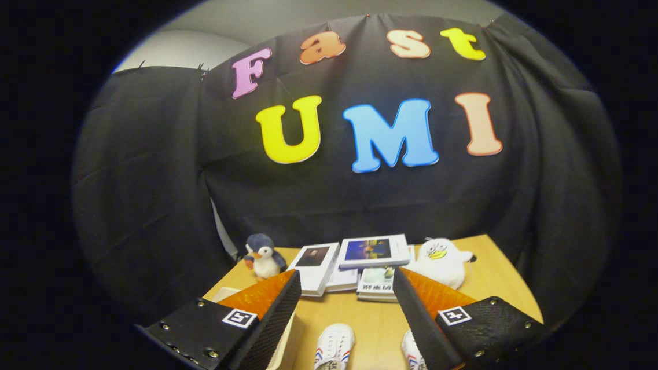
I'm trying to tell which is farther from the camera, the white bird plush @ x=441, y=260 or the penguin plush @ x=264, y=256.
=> the penguin plush
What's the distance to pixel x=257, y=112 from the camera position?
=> about 80.8 centimeters
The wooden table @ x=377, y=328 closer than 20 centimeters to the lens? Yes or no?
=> no
